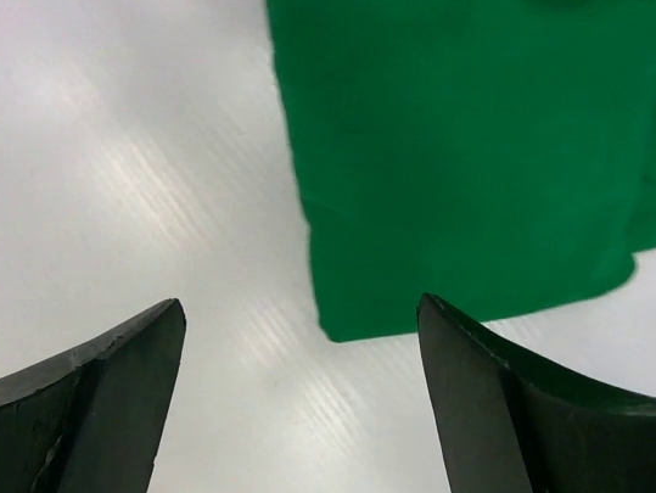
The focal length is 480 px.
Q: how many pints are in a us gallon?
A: 8 pints
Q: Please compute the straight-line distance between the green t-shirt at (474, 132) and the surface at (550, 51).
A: approximately 0.05 meters
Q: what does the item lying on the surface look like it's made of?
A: it looks like soft woven or knitted fabric.
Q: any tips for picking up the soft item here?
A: pinch it gently by an edge or corner and lift slowly so it doesn't bunch up or slip.
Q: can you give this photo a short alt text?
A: gripper above green fabric on a pale surface
